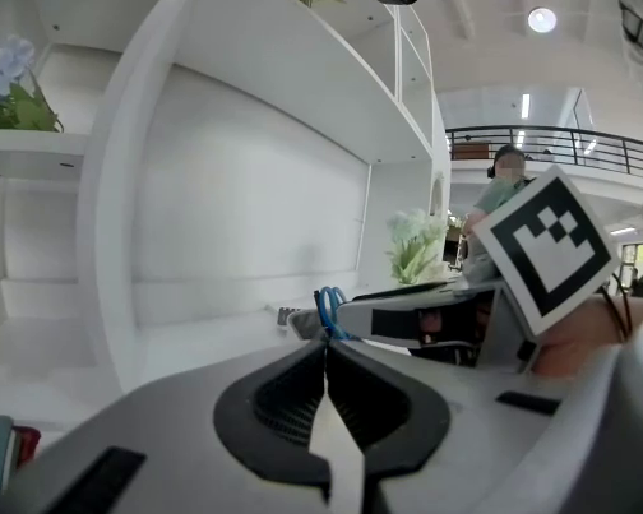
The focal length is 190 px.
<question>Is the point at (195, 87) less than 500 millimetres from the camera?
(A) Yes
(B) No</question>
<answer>(A)</answer>
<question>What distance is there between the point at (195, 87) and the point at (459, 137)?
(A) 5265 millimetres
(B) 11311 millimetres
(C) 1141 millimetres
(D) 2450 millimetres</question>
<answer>(A)</answer>
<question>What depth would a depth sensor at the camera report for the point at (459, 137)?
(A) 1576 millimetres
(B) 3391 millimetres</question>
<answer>(B)</answer>
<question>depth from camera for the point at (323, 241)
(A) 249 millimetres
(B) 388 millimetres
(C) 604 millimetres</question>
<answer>(C)</answer>
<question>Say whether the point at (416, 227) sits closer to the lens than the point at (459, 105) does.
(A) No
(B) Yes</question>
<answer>(B)</answer>
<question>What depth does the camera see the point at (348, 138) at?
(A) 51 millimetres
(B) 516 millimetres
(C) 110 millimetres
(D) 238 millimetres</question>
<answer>(B)</answer>
